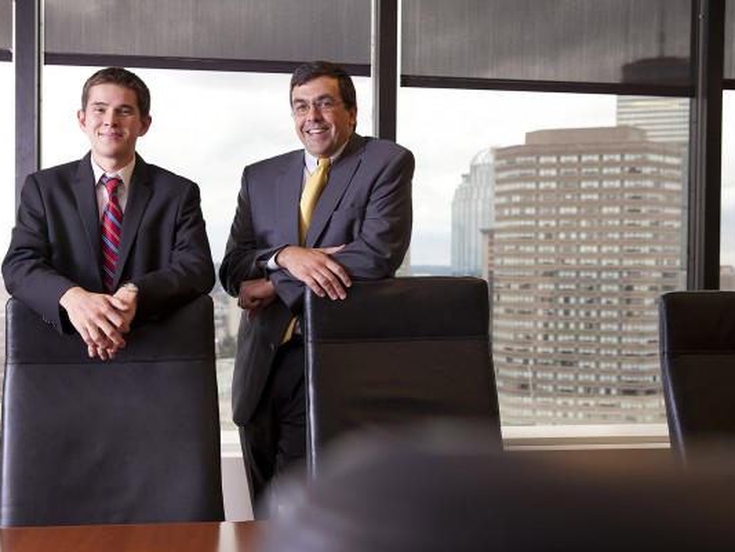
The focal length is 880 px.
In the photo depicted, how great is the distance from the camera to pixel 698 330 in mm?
2489

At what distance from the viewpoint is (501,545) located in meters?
0.32

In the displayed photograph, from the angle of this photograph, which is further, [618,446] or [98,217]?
[618,446]

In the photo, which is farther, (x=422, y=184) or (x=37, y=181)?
(x=422, y=184)

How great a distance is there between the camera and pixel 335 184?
2931 mm

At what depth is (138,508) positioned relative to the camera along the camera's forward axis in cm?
210

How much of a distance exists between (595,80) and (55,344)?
341 centimetres

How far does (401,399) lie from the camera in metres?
2.38

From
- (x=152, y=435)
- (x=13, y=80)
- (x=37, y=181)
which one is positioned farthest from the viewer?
(x=13, y=80)

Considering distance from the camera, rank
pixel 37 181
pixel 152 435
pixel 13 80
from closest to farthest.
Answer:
pixel 152 435
pixel 37 181
pixel 13 80

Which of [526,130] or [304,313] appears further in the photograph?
[526,130]

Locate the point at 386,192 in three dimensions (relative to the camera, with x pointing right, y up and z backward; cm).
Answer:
(6, 28, -289)

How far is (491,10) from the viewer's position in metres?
4.63

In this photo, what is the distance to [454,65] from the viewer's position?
4554mm

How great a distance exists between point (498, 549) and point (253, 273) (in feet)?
8.58

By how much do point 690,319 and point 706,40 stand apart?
284 centimetres

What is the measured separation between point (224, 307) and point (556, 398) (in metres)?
1.86

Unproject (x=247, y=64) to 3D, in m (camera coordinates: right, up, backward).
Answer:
(-0.60, 1.06, -4.38)

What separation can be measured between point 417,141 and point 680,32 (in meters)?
1.61

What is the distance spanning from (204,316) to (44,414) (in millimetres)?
458

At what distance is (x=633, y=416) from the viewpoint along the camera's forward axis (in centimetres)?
485

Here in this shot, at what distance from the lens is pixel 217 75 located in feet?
14.3

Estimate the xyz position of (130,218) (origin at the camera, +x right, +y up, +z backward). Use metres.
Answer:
(-0.70, 0.17, -2.59)
